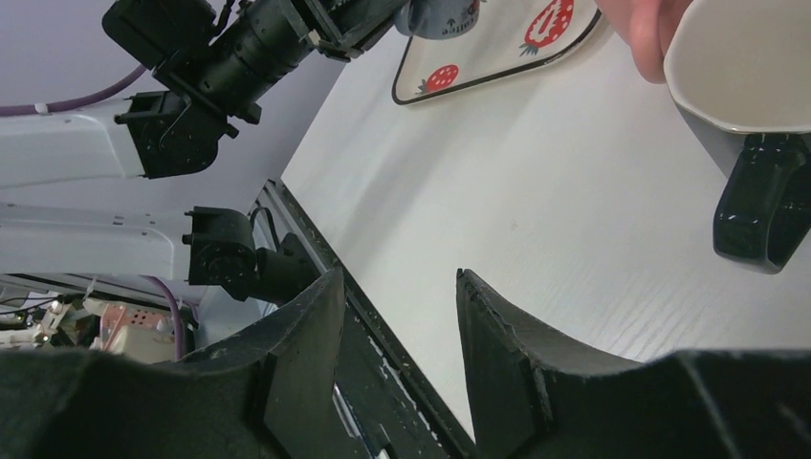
Seen from the camera, does the pink mug at column 646, row 19 appear closer or farther than the strawberry tray at column 528, row 32?
closer
The pink mug at column 646, row 19 fixed: must the gripper move left to align with it? Write 1 for yes and 0 for no.
0
Is the strawberry tray at column 528, row 32 positioned left of the gripper? Write 1 for yes and 0 for no.
0
